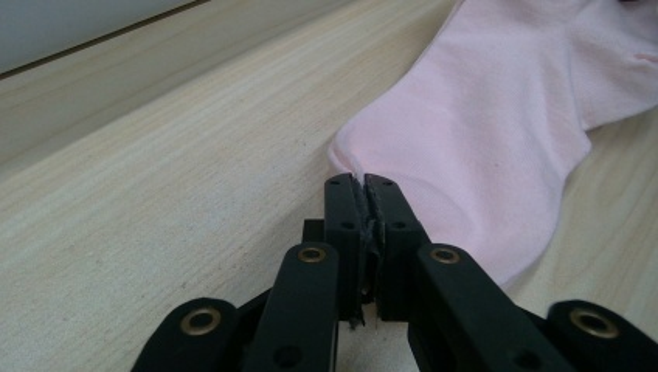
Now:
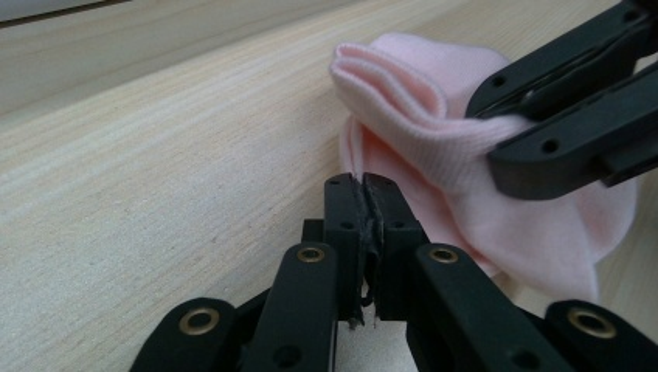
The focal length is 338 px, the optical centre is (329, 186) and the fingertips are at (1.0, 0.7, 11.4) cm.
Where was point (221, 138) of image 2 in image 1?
[191, 177]
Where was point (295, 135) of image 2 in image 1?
[280, 157]
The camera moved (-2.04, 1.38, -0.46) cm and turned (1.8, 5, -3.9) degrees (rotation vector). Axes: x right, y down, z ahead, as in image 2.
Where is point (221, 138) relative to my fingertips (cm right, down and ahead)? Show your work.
Match in image 1: (191, 177)
Lens distortion: small
Without the rotation = (191, 177) rotated by (-1.8, -5, 3.9) degrees = (156, 177)
Disparity in x = 156 - 221 = -65 px
Pixels from centre = 156 - 329 = -173 px
Depth = (focal length * move right - pixels from centre * move ahead) / disparity = (338 * (-2.04) - (-173) * (-0.46)) / (-65) = (-689.52 - 79.58) / (-65) = -769.1 / (-65) = 11.8 cm
Right of the camera = (x - centre x) * depth / focal length = (221 - 329) * 11.8 / 338 = -3.8 cm
Down from the camera = (y - centre y) * depth / focal length = (138 - 186) * 11.8 / 338 = -1.7 cm
Offset = (right, down, depth) - fingertips = (-3.8, -1.7, 11.8) - (1.0, 0.7, 11.4) = (-4.8, -2.4, 0.4) cm
Between the fingers? no
